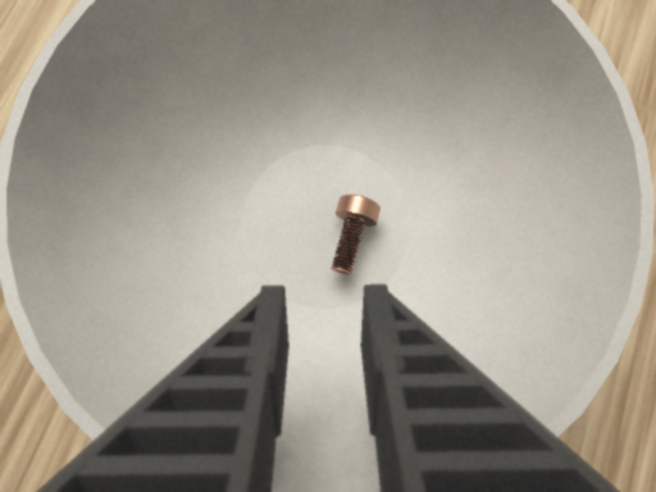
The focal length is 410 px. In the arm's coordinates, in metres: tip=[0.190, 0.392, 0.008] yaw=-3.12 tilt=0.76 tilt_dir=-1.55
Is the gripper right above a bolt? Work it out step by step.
Bolt: pixel (355, 221)
Spot straight below the gripper: (324, 320)
Error right in the picture ≈ 0.011 m
Error up in the picture ≈ 0.034 m
Picture right, in the arm's axes = (cos(yaw), sin(yaw)) = (cos(-3.12), sin(-3.12)) = (-1.000, -0.022)
Picture up, in the arm's axes = (-sin(yaw), cos(yaw)) = (0.022, -1.000)
Move = error right × picture right + error up × picture up = 0.011 × (-1.000, -0.022) + 0.034 × (0.022, -1.000) = (-0.010, -0.034) m
Target = tip + move = (0.190, 0.392) + (-0.010, -0.034) = (0.180, 0.358) m
Distance to move = √((-0.010)² + (-0.034)²) = 0.035 m
Lined up (within 0.02 m)? 0.035 ≥ 0.02, so no
